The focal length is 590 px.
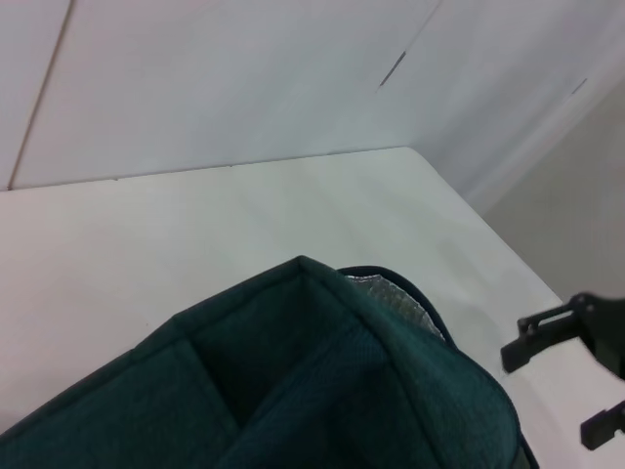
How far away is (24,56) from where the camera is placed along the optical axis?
13.58 inches

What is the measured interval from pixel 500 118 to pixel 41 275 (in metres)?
0.89

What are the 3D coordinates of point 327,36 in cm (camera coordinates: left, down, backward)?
(-1.8, -17.6, -52.2)

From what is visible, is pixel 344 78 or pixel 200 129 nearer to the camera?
pixel 200 129

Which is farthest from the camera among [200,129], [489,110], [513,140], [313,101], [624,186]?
[624,186]

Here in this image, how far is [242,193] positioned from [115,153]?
14.2 centimetres

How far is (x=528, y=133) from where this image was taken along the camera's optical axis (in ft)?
4.30

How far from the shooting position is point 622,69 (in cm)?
141.5

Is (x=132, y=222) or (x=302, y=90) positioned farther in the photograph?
(x=302, y=90)

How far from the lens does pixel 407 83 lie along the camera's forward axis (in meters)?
0.70

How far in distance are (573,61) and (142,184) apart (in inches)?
34.88

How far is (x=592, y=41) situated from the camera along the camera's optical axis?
1.05 meters

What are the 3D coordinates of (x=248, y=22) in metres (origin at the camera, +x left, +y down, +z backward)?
(0.043, -0.159, -0.443)

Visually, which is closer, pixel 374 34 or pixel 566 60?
pixel 374 34

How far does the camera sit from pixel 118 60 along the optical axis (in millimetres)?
392

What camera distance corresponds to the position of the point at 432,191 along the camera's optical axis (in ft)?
2.70

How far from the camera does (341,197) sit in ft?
2.22

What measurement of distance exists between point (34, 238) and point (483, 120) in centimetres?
80.3

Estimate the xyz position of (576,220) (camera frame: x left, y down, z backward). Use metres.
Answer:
(-0.748, -0.048, -1.662)

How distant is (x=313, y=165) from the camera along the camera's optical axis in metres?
0.69

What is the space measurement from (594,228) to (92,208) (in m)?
1.51

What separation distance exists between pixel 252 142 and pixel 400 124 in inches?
11.07

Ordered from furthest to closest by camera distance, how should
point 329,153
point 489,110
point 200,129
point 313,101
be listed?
point 489,110
point 329,153
point 313,101
point 200,129
